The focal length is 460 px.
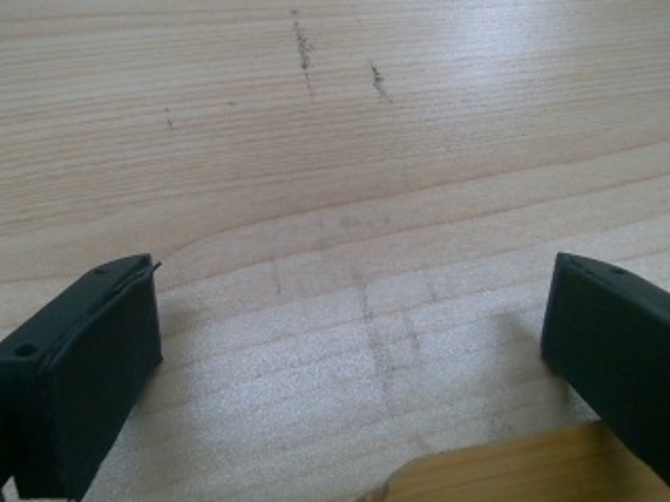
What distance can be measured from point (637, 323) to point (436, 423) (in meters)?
0.042

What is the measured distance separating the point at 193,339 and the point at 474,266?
0.068 m

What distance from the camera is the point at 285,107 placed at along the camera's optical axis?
0.133 metres

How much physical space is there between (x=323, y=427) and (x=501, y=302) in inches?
1.96

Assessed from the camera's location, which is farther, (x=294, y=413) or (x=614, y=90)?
(x=614, y=90)

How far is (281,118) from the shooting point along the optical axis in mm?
131

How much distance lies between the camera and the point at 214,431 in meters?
0.091

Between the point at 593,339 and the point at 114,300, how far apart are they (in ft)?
0.263

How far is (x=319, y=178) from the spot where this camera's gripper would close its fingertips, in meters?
0.028

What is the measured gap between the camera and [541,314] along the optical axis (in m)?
0.107

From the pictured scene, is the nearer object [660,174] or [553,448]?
[553,448]

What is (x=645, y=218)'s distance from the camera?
121mm

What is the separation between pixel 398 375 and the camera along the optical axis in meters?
0.098

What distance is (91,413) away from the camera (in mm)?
64

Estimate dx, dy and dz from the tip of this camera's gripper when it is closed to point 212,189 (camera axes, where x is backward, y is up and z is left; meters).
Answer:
(-0.004, 0.024, 0.034)

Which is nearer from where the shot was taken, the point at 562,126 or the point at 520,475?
the point at 520,475

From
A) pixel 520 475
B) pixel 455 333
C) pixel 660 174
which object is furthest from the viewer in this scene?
pixel 660 174

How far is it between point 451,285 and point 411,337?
0.054ft

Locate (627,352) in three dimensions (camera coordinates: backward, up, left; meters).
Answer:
(-0.074, -0.016, -0.045)

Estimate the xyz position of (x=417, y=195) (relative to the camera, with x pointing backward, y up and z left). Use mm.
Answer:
(-121, 14, -21)

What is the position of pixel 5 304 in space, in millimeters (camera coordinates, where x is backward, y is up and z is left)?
(-100, -13, 77)

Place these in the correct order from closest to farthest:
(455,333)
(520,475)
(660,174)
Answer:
(520,475)
(455,333)
(660,174)

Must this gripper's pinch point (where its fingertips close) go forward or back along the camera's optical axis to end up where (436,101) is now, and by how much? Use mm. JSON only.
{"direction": "forward", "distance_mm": 23}

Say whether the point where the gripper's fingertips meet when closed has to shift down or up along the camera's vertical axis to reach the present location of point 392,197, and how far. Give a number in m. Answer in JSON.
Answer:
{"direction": "up", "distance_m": 0.021}

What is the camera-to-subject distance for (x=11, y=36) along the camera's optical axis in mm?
142

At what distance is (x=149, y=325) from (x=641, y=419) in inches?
3.23

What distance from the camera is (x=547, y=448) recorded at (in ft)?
0.281
